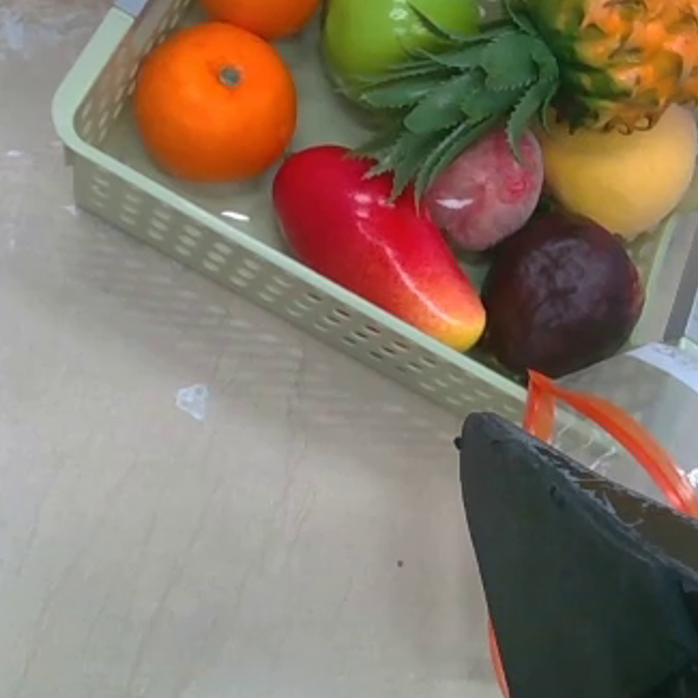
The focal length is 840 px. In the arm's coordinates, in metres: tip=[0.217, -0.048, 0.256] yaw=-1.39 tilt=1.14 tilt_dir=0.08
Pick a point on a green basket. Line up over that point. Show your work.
Green basket: pixel (215, 230)
Where the gripper would land: (110, 502)
Error right in the picture ~ 0.031 m
Error up in the picture ~ 0.103 m
Picture right, in the arm's axes = (cos(yaw), sin(yaw)) = (cos(-1.39), sin(-1.39)) = (0.180, -0.984)
Picture up, in the arm's axes = (-sin(yaw), cos(yaw)) = (0.984, 0.180)
Move = error right * picture right + error up * picture up = 0.031 * (0.180, -0.984) + 0.103 * (0.984, 0.180) = (0.107, -0.012) m
New position = tip + move = (0.217, -0.048) + (0.107, -0.012) = (0.324, -0.060) m
Distance to move = sqrt(0.107**2 + (-0.012)**2) = 0.108 m
Lined up to begin with (within 0.02 m)? 0.108 >= 0.02, so no
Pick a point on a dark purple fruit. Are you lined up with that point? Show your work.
Dark purple fruit: pixel (563, 288)
Where the gripper would land: (110, 502)
Error right in the picture ~ 0.194 m
Error up in the picture ~ 0.094 m
Picture right, in the arm's axes = (cos(yaw), sin(yaw)) = (cos(-1.39), sin(-1.39)) = (0.180, -0.984)
Picture up, in the arm's axes = (-sin(yaw), cos(yaw)) = (0.984, 0.180)
Move = error right * picture right + error up * picture up = 0.194 * (0.180, -0.984) + 0.094 * (0.984, 0.180) = (0.127, -0.174) m
New position = tip + move = (0.217, -0.048) + (0.127, -0.174) = (0.344, -0.222) m
Distance to move = sqrt(0.127**2 + (-0.174)**2) = 0.215 m
Lined up (within 0.02 m)? 0.215 >= 0.02, so no
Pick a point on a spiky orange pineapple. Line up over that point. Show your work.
Spiky orange pineapple: pixel (645, 3)
Where the gripper would land: (110, 502)
Error right in the picture ~ 0.184 m
Error up in the picture ~ 0.183 m
Picture right, in the arm's axes = (cos(yaw), sin(yaw)) = (cos(-1.39), sin(-1.39)) = (0.180, -0.984)
Picture up, in the arm's axes = (-sin(yaw), cos(yaw)) = (0.984, 0.180)
Move = error right * picture right + error up * picture up = 0.184 * (0.180, -0.984) + 0.183 * (0.984, 0.180) = (0.213, -0.148) m
New position = tip + move = (0.217, -0.048) + (0.213, -0.148) = (0.430, -0.196) m
Distance to move = sqrt(0.213**2 + (-0.148)**2) = 0.259 m
Lined up to begin with (within 0.02 m)? 0.259 >= 0.02, so no
